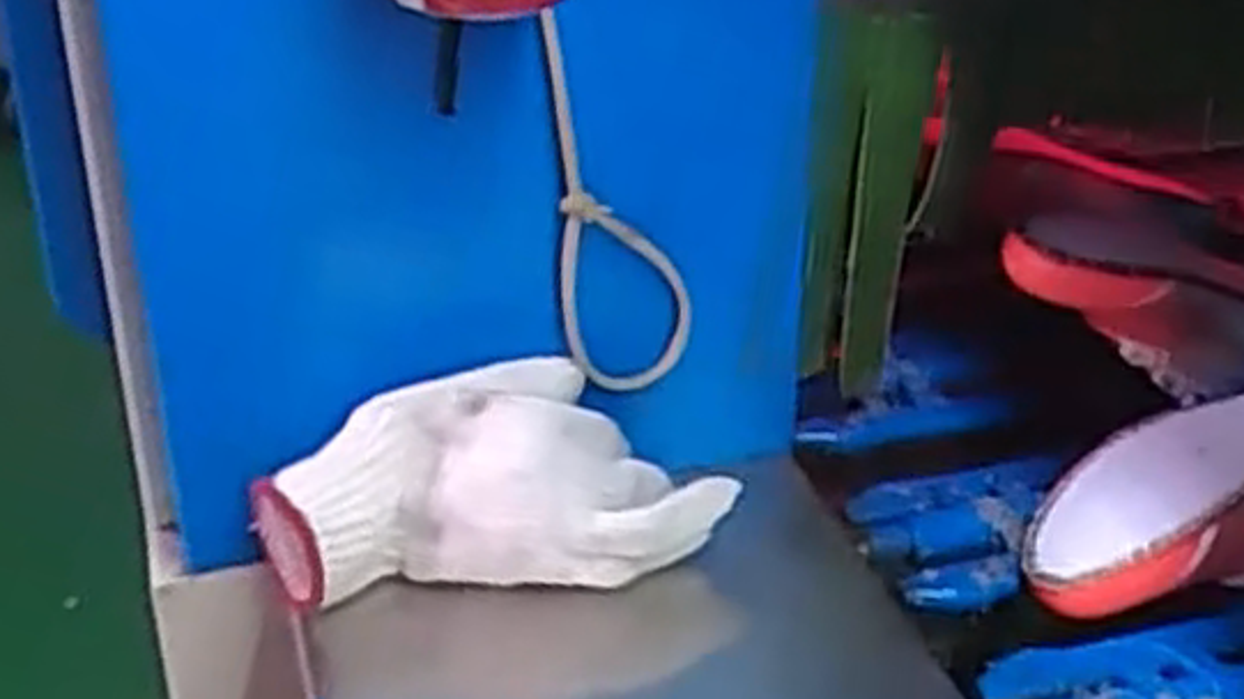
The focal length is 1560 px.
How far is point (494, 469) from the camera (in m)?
0.624
